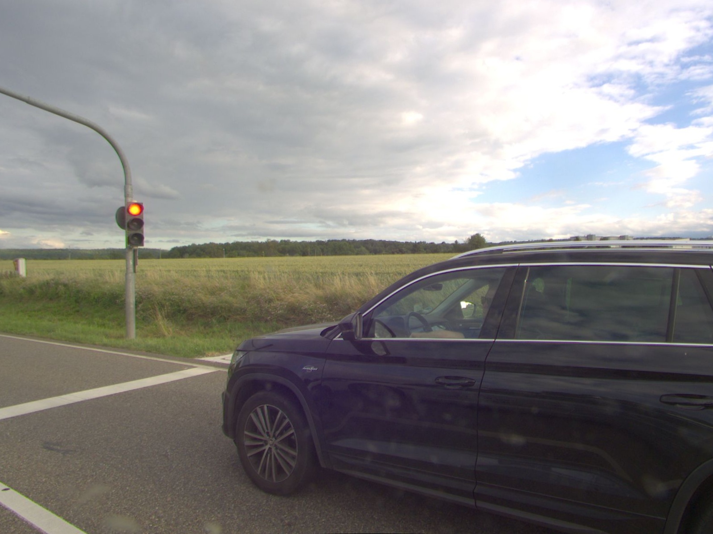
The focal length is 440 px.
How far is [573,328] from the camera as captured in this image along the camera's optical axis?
2.19 meters

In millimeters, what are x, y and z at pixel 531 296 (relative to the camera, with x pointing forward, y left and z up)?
(2362, -964, -156)

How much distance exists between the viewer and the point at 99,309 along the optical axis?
18269 mm

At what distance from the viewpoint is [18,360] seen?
326 inches

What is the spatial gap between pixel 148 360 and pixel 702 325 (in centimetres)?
841

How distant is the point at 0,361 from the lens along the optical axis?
8.28m

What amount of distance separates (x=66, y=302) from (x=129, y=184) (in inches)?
461

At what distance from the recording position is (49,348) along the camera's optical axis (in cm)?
982

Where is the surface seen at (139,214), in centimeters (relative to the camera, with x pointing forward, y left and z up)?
(1164, 563, 132)

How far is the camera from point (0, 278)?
26798mm

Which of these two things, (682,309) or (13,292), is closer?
(682,309)

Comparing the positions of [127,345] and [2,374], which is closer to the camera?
[2,374]

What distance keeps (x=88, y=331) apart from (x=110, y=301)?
6.36 metres

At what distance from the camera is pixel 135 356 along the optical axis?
8.65 m

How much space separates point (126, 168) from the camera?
460 inches

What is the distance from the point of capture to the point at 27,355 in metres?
8.89

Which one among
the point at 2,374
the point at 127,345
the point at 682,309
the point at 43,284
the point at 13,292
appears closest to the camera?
the point at 682,309

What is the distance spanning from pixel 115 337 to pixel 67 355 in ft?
6.91

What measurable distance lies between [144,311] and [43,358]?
26.4 feet

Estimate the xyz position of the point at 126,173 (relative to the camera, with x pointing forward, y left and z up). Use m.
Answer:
(11.74, 6.01, 2.36)

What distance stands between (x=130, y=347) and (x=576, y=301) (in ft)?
32.0

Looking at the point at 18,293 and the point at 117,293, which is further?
the point at 18,293

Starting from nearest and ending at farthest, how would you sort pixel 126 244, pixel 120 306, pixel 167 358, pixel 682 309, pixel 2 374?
pixel 682 309 → pixel 2 374 → pixel 167 358 → pixel 126 244 → pixel 120 306
